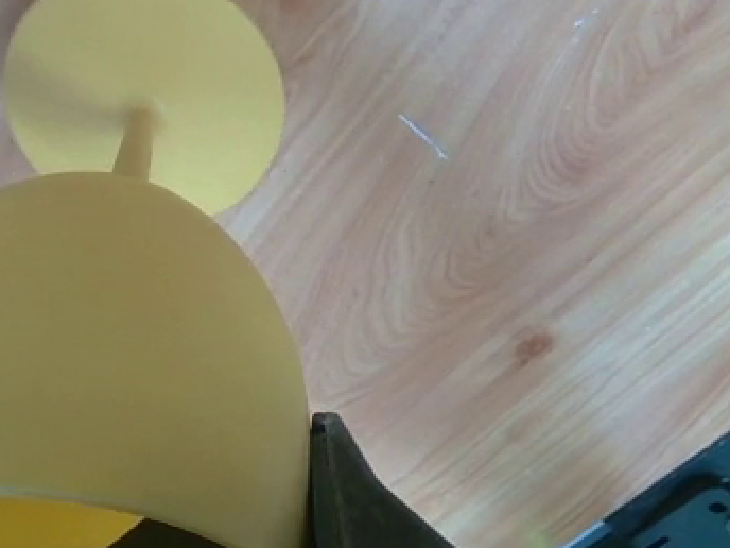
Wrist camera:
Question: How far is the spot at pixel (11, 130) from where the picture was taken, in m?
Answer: 0.225

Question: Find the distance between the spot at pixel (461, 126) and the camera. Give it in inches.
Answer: 10.1

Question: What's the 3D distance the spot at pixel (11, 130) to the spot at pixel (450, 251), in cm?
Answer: 14.4

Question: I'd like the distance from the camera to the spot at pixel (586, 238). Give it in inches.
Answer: 11.5

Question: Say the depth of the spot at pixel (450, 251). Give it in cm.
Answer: 28.5

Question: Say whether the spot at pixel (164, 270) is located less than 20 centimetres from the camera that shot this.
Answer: yep

